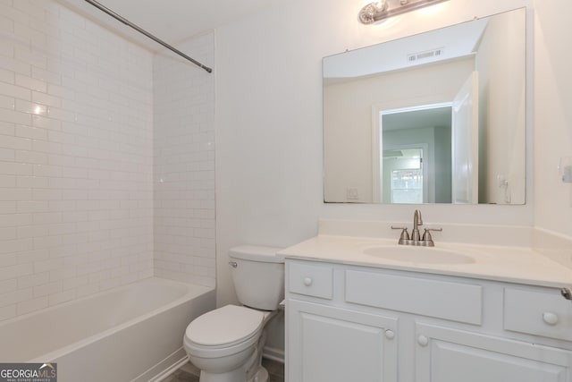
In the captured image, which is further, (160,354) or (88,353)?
(160,354)

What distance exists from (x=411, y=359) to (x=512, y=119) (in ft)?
3.86

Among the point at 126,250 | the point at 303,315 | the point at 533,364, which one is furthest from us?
the point at 126,250

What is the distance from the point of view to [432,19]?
1.45 m

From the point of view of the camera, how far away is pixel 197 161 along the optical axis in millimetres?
2201

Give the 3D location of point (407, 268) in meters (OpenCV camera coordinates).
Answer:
(0.45, 0.29, 1.00)

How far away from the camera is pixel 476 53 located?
1.37 m

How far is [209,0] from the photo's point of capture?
1.79 metres

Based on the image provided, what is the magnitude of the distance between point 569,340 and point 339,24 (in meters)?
1.77

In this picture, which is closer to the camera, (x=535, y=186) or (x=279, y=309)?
(x=535, y=186)

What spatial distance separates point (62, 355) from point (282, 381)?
1.18 m

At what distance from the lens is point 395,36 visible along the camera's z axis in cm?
153

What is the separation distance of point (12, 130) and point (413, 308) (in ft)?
7.59

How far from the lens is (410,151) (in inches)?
59.3

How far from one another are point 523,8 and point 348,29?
0.83m

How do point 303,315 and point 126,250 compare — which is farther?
point 126,250

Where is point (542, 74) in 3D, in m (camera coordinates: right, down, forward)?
(1.10, -0.50, 1.16)

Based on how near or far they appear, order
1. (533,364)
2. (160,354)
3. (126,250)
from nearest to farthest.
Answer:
(533,364) → (160,354) → (126,250)

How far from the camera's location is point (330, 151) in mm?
1687

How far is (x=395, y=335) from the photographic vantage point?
1027 mm

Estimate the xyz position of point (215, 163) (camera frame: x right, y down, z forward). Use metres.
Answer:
(-0.55, -0.22, 2.11)

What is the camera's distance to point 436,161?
1.45m

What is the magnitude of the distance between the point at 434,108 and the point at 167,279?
7.75 feet
